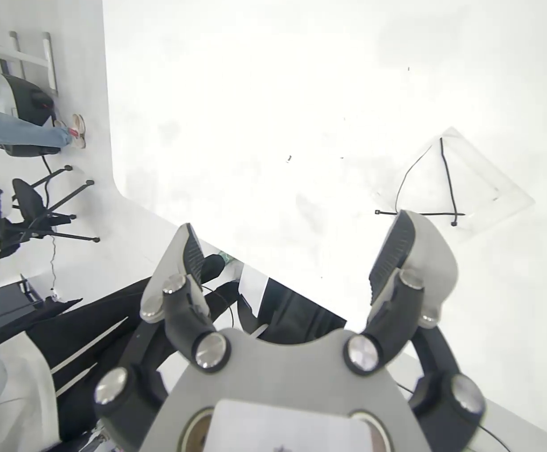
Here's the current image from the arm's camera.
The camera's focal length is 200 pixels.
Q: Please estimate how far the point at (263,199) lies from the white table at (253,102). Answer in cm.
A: 14.7 centimetres
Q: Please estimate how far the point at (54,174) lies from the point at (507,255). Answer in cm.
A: 342.2 centimetres
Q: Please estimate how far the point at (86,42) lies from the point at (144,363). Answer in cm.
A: 266.2 centimetres
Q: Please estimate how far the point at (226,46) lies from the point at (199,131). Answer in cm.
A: 13.7 centimetres
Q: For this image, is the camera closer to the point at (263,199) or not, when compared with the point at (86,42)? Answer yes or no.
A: yes
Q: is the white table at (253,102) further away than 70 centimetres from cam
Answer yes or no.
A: no
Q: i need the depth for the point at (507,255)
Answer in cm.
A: 19.1 centimetres
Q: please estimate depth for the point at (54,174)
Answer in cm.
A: 231.7 centimetres
